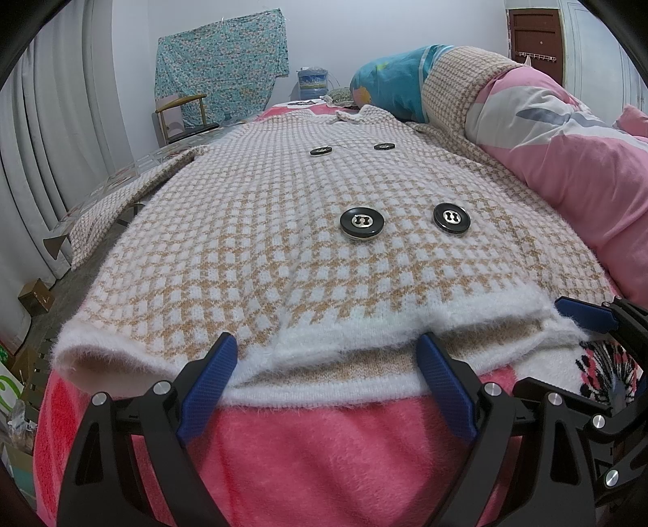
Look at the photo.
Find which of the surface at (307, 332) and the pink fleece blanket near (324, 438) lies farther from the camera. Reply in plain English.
Of the surface at (307, 332) and the pink fleece blanket near (324, 438), the more distant from the viewpoint is the surface at (307, 332).
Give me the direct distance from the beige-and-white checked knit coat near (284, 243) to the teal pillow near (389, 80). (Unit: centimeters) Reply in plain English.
The 3D distance between the beige-and-white checked knit coat near (284, 243) and the teal pillow near (389, 80) comes to 58.4 cm.
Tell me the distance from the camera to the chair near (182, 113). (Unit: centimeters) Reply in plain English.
The chair near (182, 113) is at a depth of 172.2 cm.
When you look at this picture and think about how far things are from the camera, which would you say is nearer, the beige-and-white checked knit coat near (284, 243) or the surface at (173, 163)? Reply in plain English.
Of the beige-and-white checked knit coat near (284, 243) and the surface at (173, 163), the one in front from the camera's view is the beige-and-white checked knit coat near (284, 243).
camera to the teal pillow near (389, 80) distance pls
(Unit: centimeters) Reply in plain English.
Looking through the camera, the teal pillow near (389, 80) is about 47.7 cm away.
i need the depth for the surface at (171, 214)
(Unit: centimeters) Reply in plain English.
Measured from the camera, the surface at (171, 214) is 17.4 cm away.
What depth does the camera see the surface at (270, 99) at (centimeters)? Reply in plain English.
The distance from the camera to the surface at (270, 99) is 187.4 cm.
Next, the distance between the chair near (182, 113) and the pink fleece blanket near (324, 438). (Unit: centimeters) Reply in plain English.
The chair near (182, 113) and the pink fleece blanket near (324, 438) sit about 257.0 cm from each other.
